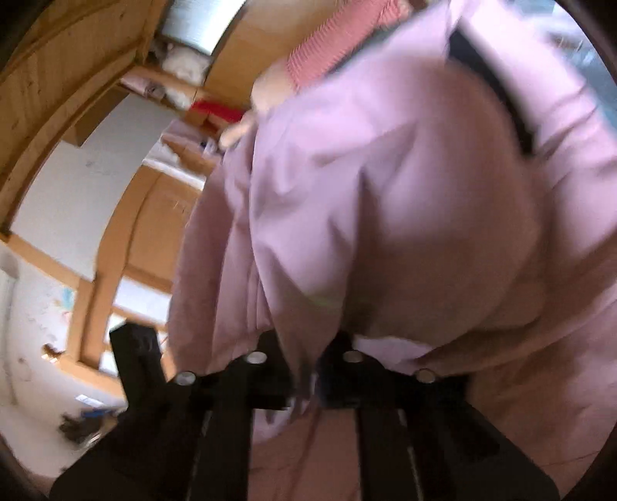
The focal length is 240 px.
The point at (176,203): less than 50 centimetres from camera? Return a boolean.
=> false
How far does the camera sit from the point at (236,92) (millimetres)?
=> 972 millimetres
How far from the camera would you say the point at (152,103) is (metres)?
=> 1.104 metres
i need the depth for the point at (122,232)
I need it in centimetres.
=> 69.3 centimetres
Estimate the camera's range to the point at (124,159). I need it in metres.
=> 0.979 metres
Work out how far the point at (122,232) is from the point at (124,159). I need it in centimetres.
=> 63.8 centimetres
